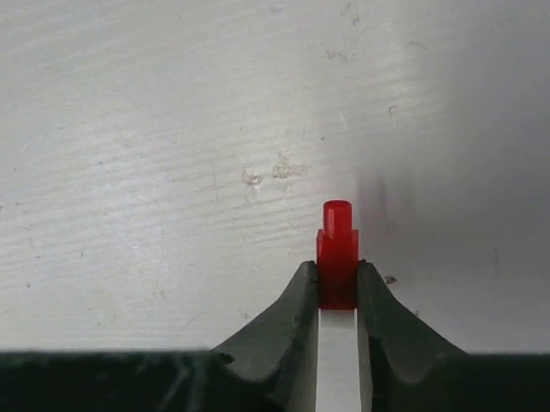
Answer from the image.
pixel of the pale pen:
no pale pen in this image
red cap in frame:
yes
